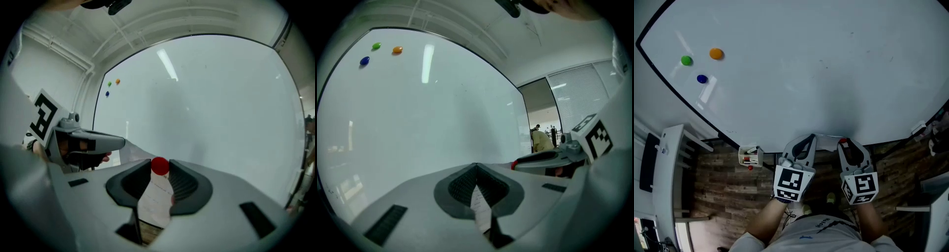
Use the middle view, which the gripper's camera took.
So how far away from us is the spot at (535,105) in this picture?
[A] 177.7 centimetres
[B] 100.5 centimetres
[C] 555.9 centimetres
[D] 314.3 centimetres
[A]
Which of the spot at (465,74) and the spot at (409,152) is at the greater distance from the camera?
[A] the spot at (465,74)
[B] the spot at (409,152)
[A]
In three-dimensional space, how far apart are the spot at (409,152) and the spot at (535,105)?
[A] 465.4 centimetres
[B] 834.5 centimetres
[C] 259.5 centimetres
[C]
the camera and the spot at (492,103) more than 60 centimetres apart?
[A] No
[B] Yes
[A]
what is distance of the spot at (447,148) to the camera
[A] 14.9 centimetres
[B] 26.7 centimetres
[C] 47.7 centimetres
[A]
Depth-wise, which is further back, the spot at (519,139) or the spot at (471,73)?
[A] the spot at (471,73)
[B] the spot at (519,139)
[B]
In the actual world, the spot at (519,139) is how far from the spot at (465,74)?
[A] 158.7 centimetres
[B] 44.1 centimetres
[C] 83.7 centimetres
[B]
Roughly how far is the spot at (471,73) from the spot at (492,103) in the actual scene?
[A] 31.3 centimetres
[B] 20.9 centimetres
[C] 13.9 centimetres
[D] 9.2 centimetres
[C]
